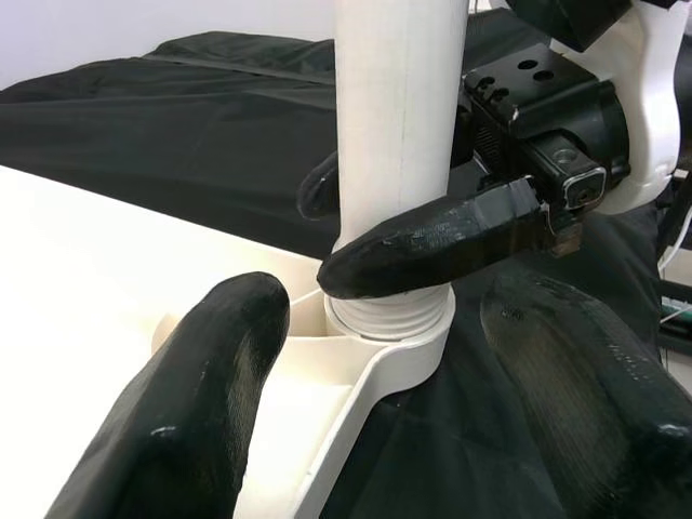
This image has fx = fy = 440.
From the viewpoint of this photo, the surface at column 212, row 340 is 2.7 inches away.
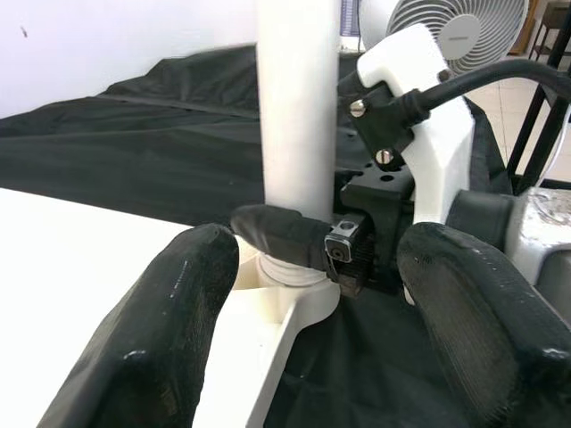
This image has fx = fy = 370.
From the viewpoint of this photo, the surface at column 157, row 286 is 2.5 inches away.
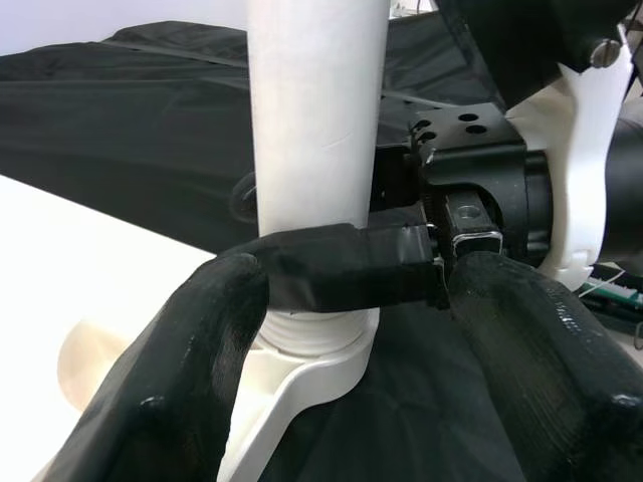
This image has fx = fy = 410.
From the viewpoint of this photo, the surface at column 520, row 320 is 2.8 inches away.
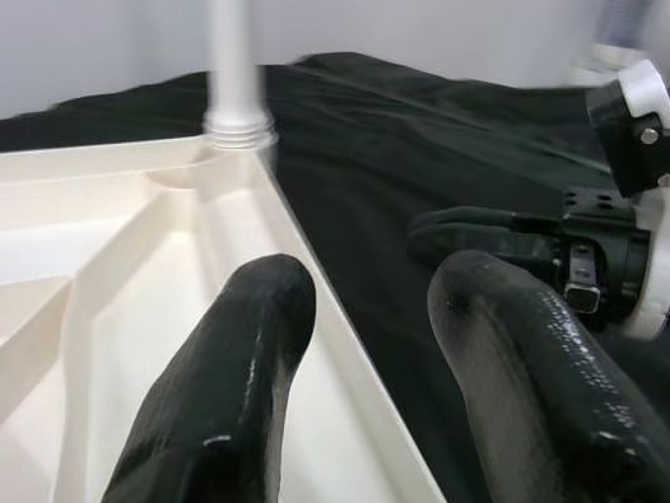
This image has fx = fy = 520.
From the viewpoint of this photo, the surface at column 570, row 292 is 8.9 inches away.
